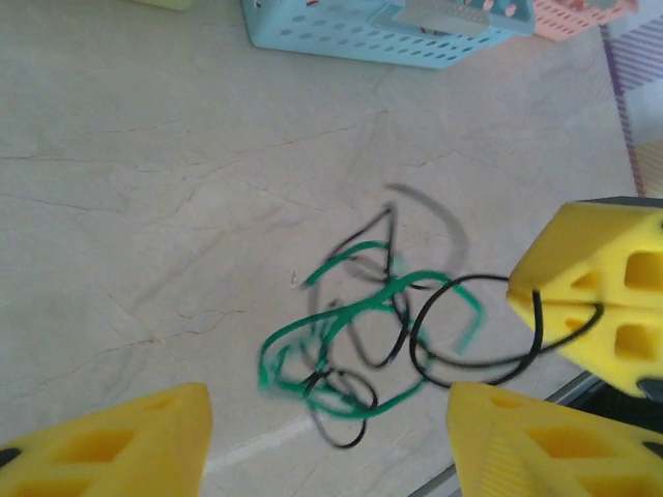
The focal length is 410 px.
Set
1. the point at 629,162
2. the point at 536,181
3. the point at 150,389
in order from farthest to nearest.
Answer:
the point at 629,162 > the point at 536,181 > the point at 150,389

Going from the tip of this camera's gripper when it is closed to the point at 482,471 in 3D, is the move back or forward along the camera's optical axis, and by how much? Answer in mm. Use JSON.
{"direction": "back", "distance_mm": 17}

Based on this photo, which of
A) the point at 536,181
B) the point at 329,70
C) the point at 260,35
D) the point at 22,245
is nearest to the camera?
the point at 22,245

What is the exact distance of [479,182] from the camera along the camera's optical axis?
37.6 cm

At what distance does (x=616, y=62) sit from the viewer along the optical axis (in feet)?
2.123

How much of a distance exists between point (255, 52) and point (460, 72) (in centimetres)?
21.5

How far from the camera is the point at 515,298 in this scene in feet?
0.383

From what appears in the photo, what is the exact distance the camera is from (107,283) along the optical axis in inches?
7.78

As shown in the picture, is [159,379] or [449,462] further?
[449,462]

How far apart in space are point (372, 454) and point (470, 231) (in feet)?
0.662

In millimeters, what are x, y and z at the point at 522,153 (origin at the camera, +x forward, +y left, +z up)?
(424, -207, 101)

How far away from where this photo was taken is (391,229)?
1.005 feet

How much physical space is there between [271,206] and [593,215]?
17.8 centimetres

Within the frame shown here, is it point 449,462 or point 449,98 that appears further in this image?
point 449,98

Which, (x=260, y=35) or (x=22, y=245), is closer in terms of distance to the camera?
(x=22, y=245)

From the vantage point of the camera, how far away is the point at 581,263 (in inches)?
4.12

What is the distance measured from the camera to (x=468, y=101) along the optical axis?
15.12 inches

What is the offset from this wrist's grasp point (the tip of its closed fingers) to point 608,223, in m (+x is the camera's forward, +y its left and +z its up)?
(0.015, -0.075, 0.042)

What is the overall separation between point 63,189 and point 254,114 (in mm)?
117

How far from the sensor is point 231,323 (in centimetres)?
22.9

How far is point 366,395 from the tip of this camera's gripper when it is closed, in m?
0.193

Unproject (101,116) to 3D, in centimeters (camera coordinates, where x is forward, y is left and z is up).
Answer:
(20.6, 11.5, 6.8)

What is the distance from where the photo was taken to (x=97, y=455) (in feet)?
0.235

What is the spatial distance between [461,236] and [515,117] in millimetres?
172

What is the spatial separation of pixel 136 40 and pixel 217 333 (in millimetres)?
167

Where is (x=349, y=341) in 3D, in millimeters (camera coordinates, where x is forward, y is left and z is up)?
(272, -16, -61)

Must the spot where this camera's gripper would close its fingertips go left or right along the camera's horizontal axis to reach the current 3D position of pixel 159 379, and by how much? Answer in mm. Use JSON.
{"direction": "left", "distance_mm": 85}
